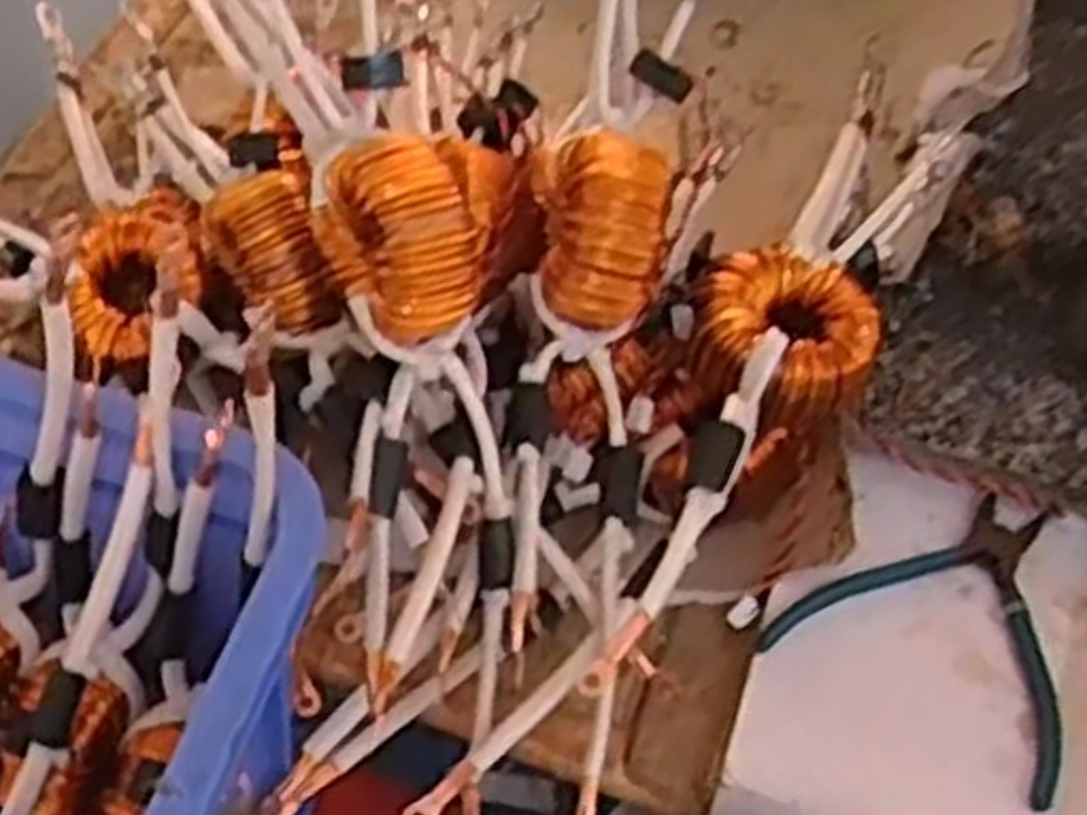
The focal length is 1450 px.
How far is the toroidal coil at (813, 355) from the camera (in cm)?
64.1
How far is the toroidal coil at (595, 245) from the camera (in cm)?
63.9
